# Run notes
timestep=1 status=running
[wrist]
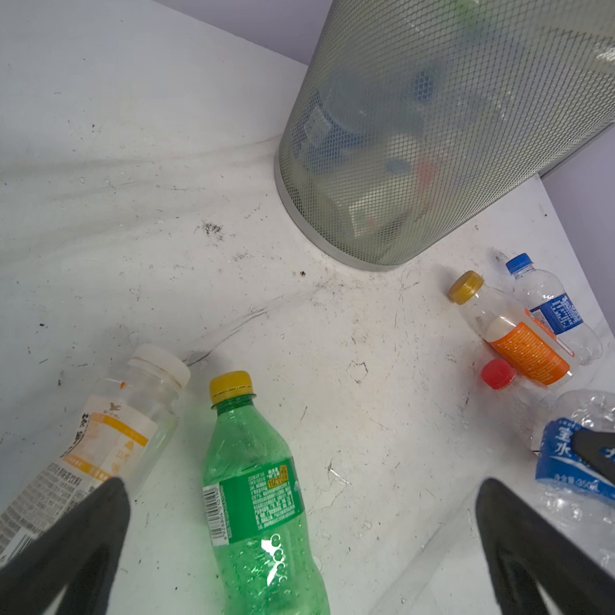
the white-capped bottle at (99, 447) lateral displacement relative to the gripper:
107 mm left
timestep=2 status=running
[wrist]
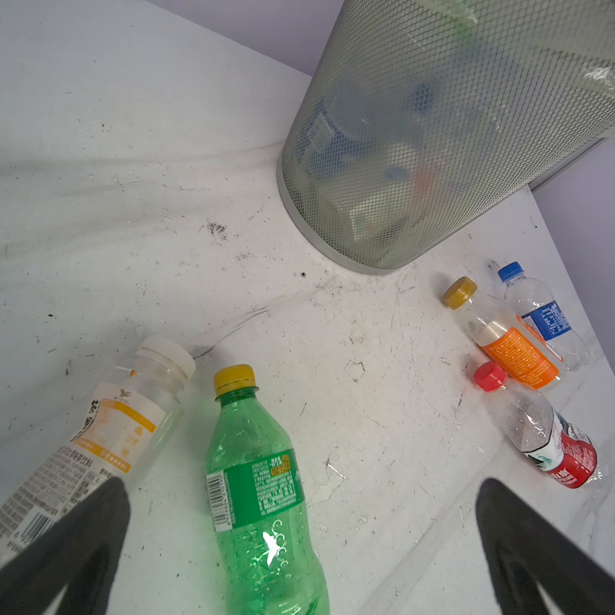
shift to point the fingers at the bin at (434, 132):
101 mm right; 78 mm up
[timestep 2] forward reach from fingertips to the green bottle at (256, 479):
83 mm
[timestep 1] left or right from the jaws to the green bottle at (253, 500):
Left
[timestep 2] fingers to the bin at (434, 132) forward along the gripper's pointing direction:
226 mm
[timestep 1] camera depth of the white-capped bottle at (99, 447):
183 mm
